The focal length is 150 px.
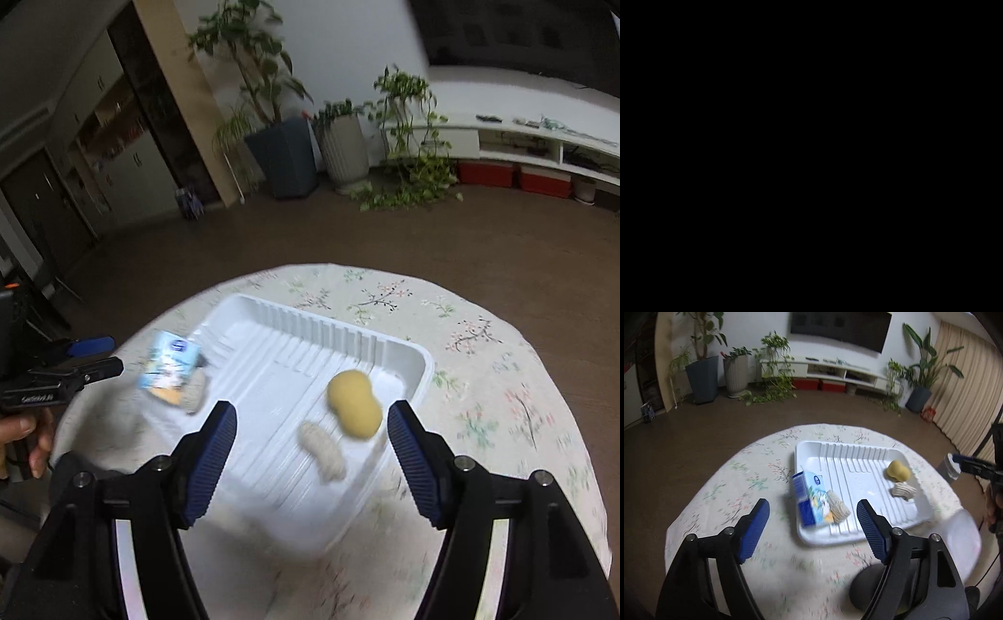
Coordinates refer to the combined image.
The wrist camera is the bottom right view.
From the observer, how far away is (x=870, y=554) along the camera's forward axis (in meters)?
0.184

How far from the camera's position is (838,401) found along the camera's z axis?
1601 mm

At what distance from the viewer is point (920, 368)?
1.548 metres

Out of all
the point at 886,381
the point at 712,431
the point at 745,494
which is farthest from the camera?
the point at 886,381

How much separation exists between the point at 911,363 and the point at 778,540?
9.674 ft

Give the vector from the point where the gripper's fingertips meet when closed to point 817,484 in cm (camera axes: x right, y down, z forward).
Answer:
(0.7, -0.6, 7.2)

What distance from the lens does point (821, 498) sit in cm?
19.1

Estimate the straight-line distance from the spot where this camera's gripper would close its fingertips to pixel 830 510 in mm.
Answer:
90

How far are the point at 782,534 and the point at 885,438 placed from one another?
389mm

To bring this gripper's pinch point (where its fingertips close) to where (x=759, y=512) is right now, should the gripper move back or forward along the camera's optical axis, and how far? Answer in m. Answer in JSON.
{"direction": "back", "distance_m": 0.038}

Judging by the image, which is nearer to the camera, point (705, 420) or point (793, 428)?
point (793, 428)

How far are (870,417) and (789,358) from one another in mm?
1107

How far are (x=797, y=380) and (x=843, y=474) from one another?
1.645 metres

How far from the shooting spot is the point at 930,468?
35.2cm

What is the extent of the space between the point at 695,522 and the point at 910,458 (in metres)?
0.532

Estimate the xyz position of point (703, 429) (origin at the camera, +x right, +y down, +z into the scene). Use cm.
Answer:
(-94.8, -29.7, 99.4)

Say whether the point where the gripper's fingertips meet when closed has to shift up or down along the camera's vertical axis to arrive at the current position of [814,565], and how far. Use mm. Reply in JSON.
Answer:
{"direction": "down", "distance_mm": 106}

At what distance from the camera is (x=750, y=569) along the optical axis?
0.146 meters

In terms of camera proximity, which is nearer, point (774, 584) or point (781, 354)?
point (774, 584)

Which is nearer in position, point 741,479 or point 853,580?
point 853,580

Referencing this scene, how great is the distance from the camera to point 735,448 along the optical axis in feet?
2.998

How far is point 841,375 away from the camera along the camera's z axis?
5.254 ft

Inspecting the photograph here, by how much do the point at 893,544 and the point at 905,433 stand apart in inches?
69.77

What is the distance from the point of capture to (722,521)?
18.2 cm

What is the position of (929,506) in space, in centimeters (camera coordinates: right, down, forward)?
(24.5, 9.0, 22.2)

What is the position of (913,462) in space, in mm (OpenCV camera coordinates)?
(293, -2, 353)

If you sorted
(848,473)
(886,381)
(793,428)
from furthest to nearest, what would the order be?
(886,381)
(793,428)
(848,473)
